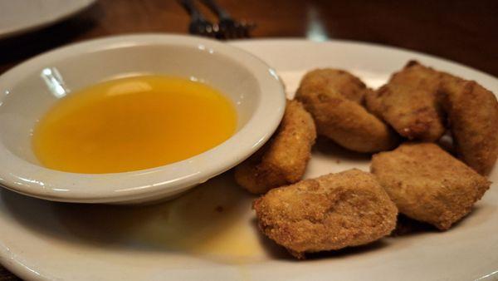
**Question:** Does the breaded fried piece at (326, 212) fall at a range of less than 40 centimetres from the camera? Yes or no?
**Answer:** yes

